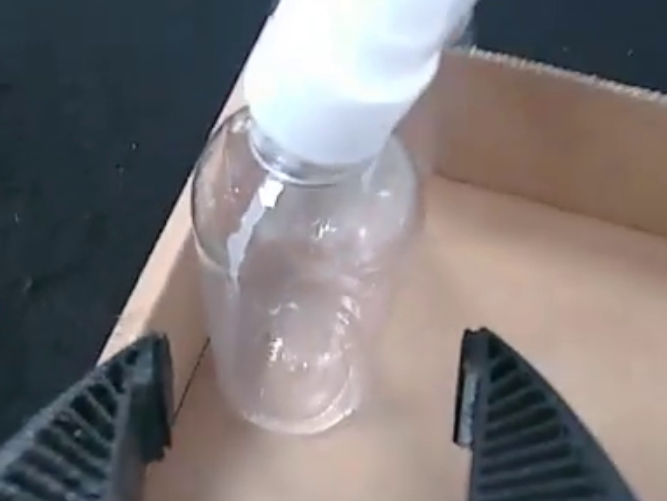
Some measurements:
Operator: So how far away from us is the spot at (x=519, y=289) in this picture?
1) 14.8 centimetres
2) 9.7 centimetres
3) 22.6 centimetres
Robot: 3
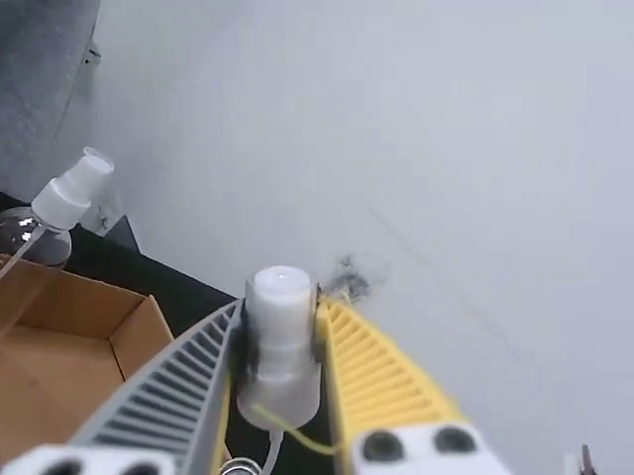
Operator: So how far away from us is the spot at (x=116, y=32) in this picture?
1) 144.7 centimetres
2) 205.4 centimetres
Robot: 1
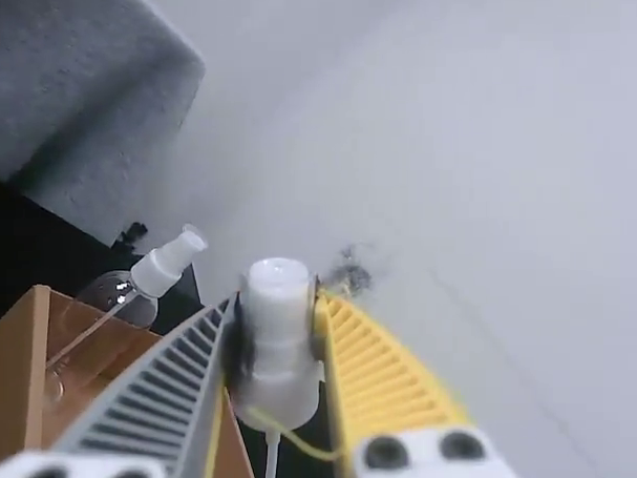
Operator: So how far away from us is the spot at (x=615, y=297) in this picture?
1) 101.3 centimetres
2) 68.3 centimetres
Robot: 2
